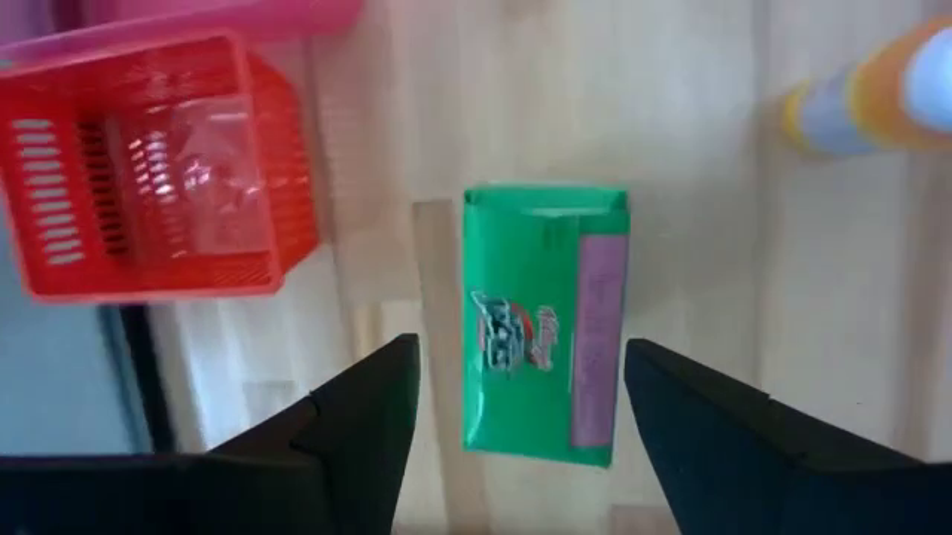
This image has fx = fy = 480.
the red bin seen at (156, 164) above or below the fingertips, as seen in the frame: above
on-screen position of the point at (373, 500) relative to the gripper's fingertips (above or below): below
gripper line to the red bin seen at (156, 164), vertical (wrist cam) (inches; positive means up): 0.8
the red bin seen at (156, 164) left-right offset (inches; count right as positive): -7.8
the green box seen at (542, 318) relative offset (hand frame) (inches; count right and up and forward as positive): 0.2, 0.2, 0.4
